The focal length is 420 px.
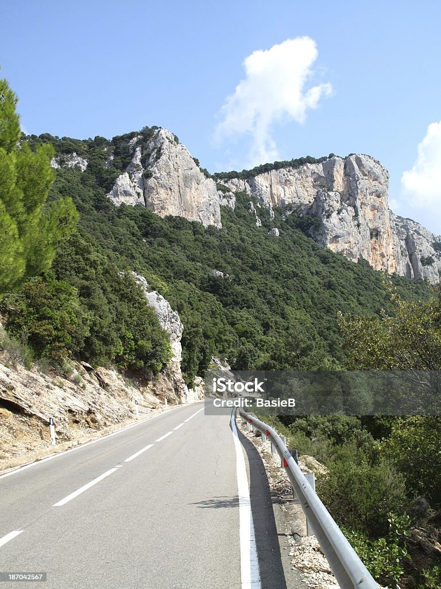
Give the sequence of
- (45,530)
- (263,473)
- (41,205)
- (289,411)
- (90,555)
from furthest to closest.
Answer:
(289,411)
(41,205)
(263,473)
(45,530)
(90,555)

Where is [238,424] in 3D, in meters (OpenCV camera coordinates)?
(0.87, 6.42, 20.94)

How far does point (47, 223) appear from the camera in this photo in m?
10.4

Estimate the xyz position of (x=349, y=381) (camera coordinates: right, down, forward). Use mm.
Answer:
(8835, 5962, 28953)

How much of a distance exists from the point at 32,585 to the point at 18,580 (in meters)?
0.21

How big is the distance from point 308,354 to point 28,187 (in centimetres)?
3182

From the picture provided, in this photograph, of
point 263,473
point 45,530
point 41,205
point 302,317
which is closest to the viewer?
point 45,530

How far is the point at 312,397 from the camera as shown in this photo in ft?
101

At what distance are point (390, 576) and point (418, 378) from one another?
6.75 m

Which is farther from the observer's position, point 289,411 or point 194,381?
point 194,381

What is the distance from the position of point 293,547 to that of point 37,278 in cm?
2147

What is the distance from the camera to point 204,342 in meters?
62.4

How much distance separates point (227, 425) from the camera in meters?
20.0

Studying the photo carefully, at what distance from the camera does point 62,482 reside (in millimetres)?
7684

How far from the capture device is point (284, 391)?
110 ft

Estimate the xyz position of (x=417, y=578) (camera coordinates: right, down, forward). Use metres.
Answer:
(2.13, 3.08, 4.58)

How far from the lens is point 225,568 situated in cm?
375

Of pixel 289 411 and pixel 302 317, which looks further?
pixel 302 317

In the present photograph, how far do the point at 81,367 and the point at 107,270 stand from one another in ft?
53.9

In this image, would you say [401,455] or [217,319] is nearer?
[401,455]

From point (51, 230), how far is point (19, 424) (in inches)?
228

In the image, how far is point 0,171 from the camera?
8.81m

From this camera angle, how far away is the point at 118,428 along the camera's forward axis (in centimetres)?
1855
